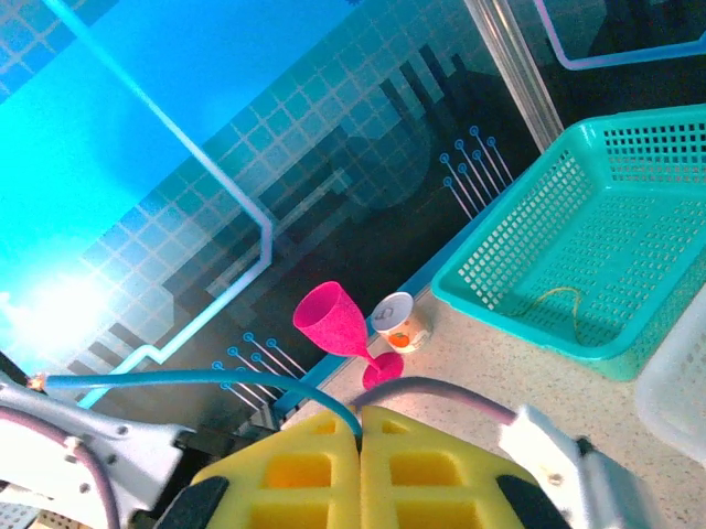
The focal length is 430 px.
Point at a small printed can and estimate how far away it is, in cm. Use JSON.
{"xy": [398, 322], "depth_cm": 62.8}
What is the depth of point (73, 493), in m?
0.241
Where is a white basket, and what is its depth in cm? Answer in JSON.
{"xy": [670, 391], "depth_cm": 32.1}
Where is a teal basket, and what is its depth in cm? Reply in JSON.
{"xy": [585, 265], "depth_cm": 56.6}
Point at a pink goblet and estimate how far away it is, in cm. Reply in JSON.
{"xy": [327, 322], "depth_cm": 55.4}
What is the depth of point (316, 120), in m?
0.670
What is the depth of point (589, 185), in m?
0.638
